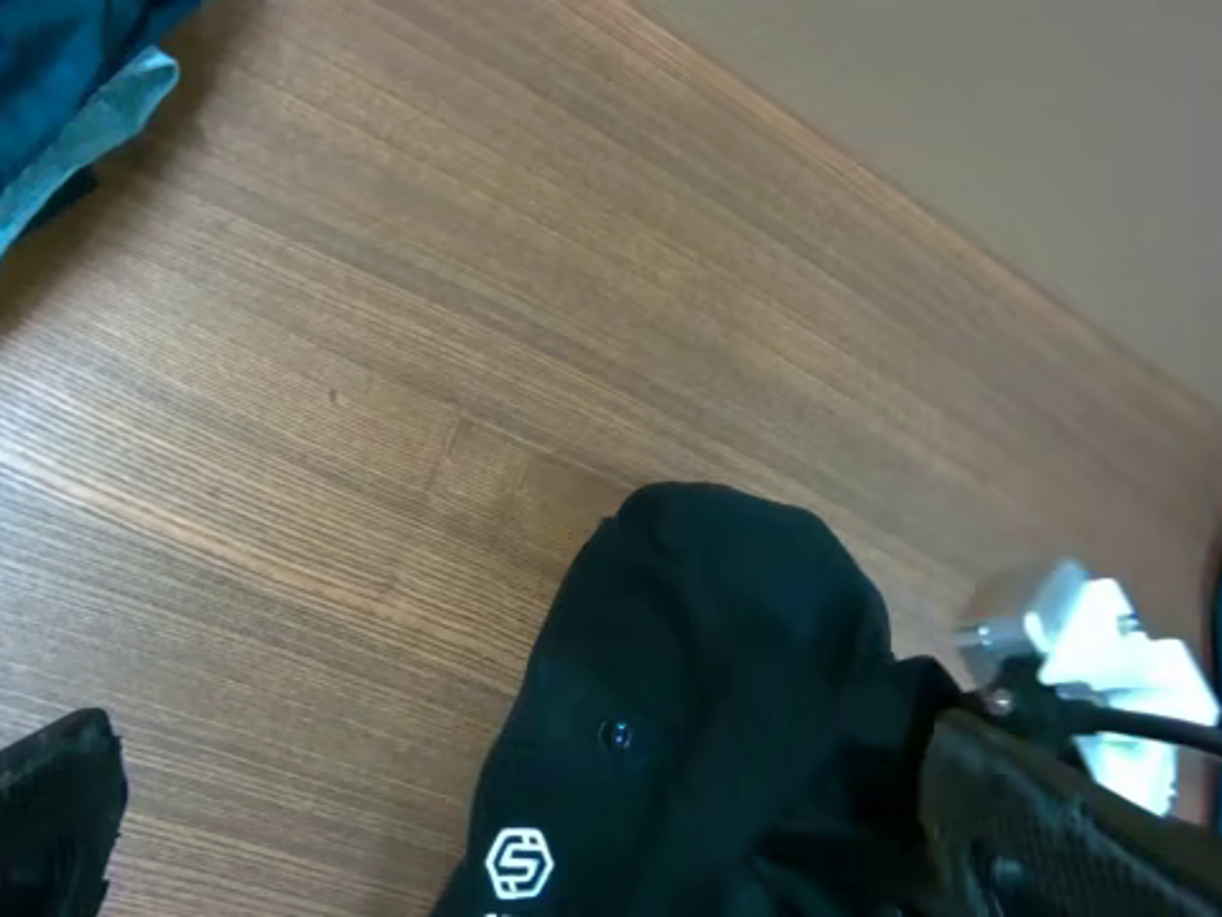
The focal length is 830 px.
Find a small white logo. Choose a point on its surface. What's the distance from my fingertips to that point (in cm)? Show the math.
Where the fingertips would meet: at (520, 753), depth ≈ 9.5 cm
Small white logo: at (518, 857), depth ≈ 27.4 cm
Ahead = object depth - fingertip depth = 27.4 - 9.5 = 17.9 cm
Right of the fingertips ≈ -0.3 cm
Down from the fingertips ≈ 9.8 cm
Total distance = √(ahead² + right² + down²) = √(17.9² + (-0.3)² + 9.8²) = 20.4 cm
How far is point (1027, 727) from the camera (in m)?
0.21
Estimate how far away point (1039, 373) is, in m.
0.54
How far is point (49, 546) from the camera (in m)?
0.29
